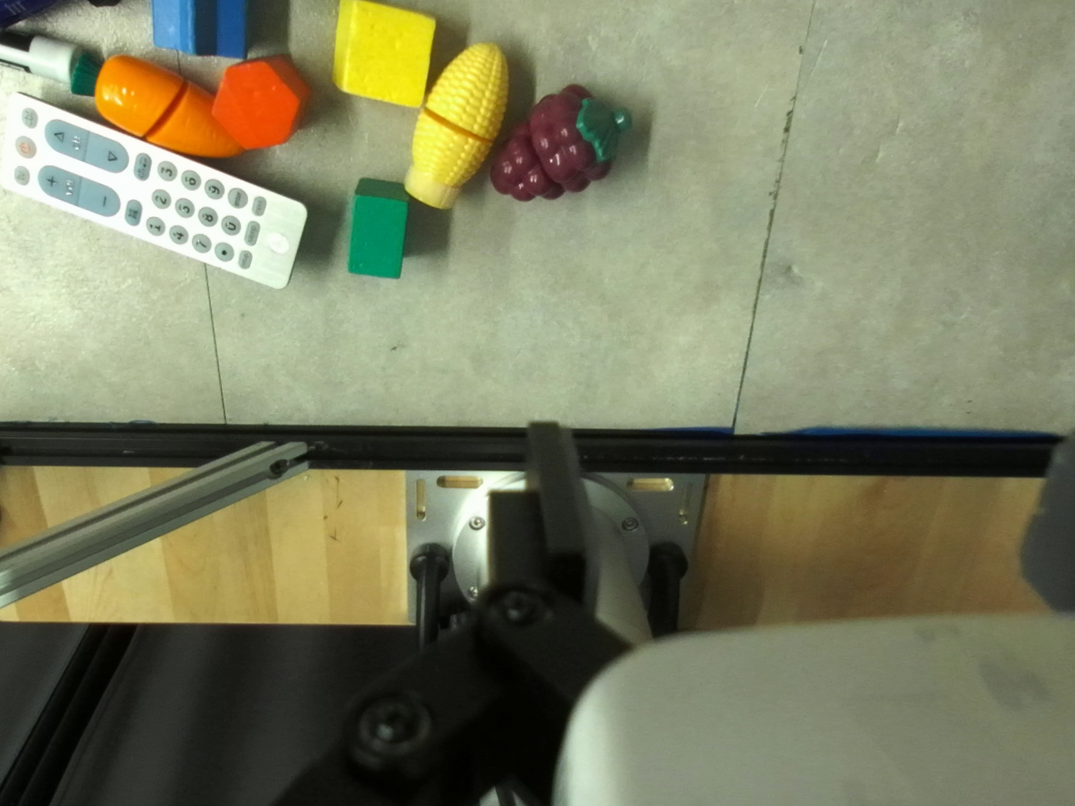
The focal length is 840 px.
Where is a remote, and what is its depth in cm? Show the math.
Location: (88, 170)
Endpoints: (6, 138), (297, 249)
Apparent span = sqrt((297 - 6)^2 + (249 - 138)^2) = 311 px
Physical span ≈ 14.9 cm
Distance from the camera = focal length * physical span / apparent span = 840 * 14.9 / 311 = 40.2 cm
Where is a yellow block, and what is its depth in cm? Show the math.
Location: (384, 36)
Endpoints: (335, 45), (428, 59)
Apparent span = sqrt((428 - 335)^2 + (59 - 45)^2) = 94 px
Physical span ≈ 4.5 cm
Distance from the camera = focal length * physical span / apparent span = 840 * 4.5 / 94 = 40.2 cm
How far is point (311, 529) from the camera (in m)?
0.55
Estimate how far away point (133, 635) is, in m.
1.18
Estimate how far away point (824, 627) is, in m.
0.08
